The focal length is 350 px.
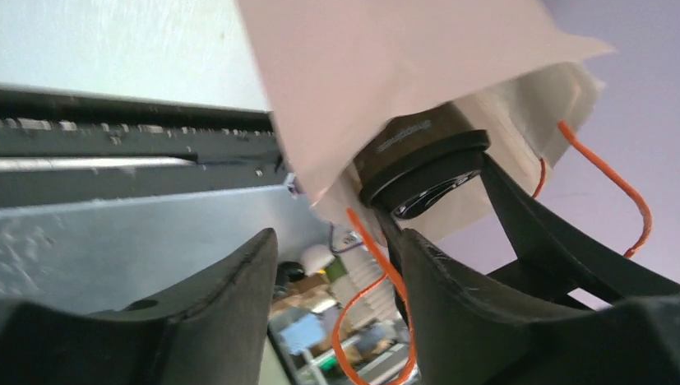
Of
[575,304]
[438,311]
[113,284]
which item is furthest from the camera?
[113,284]

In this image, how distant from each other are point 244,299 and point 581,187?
28.05 inches

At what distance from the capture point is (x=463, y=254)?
31.14 inches

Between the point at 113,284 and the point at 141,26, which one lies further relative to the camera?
the point at 113,284

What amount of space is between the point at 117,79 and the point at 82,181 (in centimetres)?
13.7

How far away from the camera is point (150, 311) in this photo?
64 millimetres

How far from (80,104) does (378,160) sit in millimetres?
297

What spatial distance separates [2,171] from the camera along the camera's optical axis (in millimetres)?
332

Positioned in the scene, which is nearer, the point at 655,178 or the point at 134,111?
the point at 134,111

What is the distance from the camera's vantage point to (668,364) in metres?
0.031

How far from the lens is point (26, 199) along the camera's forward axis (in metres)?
0.368

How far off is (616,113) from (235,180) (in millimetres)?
643

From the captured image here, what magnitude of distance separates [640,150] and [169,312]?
742 millimetres

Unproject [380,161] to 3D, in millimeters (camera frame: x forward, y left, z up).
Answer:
(206, -24, 18)

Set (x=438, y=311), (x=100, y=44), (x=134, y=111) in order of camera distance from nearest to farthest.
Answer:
(x=438, y=311), (x=100, y=44), (x=134, y=111)

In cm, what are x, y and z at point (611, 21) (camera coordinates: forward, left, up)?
(58.7, -45.7, 28.7)

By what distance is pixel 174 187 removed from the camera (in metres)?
0.479

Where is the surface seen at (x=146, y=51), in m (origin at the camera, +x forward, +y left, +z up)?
(0.320, 0.176, 0.129)

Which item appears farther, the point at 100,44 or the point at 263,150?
the point at 263,150

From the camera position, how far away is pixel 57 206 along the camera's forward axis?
0.397 meters

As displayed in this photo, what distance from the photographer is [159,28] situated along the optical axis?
1.017 feet

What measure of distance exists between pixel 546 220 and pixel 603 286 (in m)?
0.043

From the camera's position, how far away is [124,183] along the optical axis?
1.388 feet
